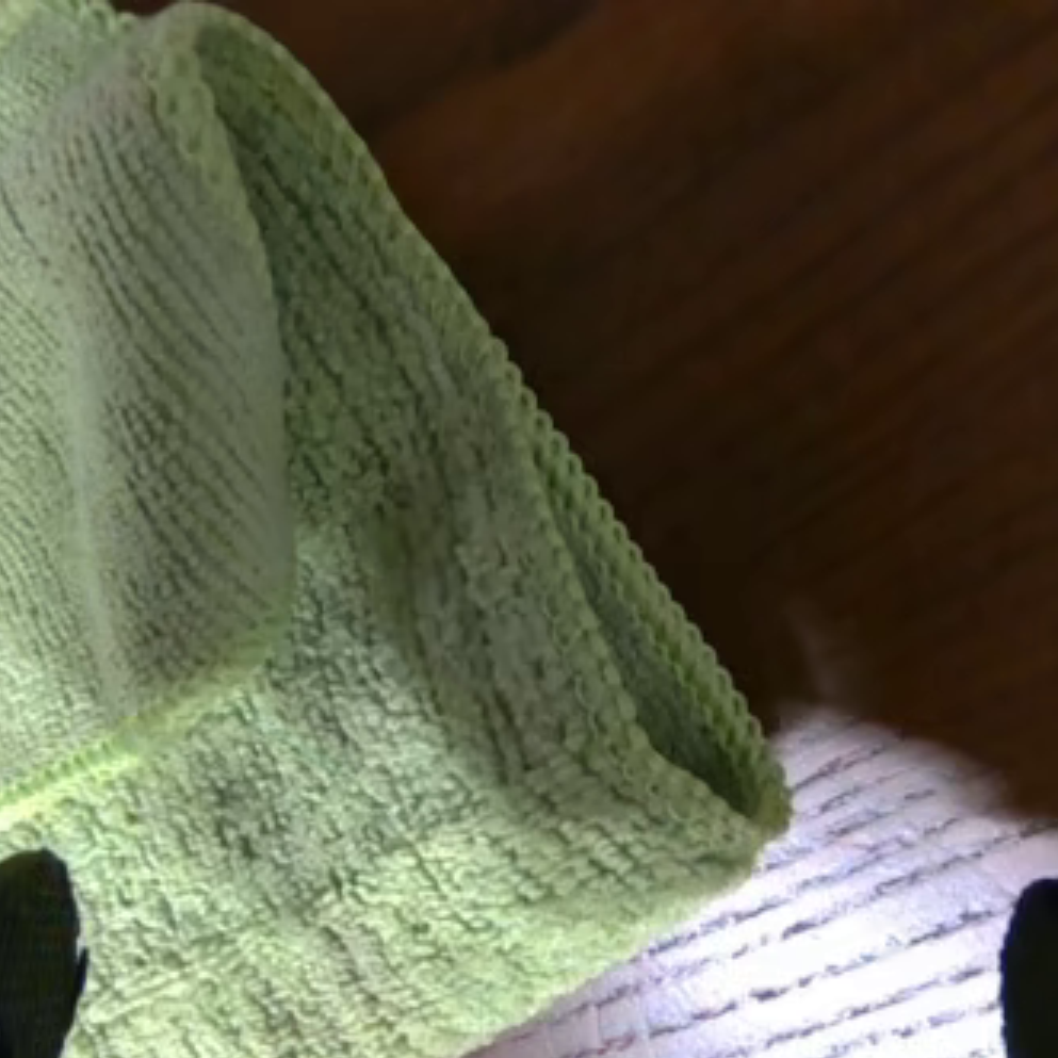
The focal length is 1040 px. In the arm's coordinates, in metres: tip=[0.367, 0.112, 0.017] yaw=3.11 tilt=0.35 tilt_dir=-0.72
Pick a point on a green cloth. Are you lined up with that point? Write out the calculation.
Green cloth: at (87, 554)
Where the gripper would land: (560, 902)
Gap right in the image ≈ -0.054 m
Gap up in the image ≈ 0.031 m
Image right, in the arm's axes = (cos(yaw), sin(yaw)) = (cos(3.11), sin(3.11)) = (-1.000, 0.032)
Image up, in the arm's axes = (-sin(yaw), cos(yaw)) = (-0.032, -1.000)
Move = gap right · image right + gap up · image up = -0.054 · (-1.000, 0.032) + 0.031 · (-0.032, -1.000) = (0.053, -0.033) m
Goal = tip + move = (0.367, 0.112) + (0.053, -0.033) = (0.420, 0.079) m
Distance to move = √(0.053² + (-0.033)²) = 0.062 m
Lined up (within 0.02 m)? 0.062 ≥ 0.02, so no
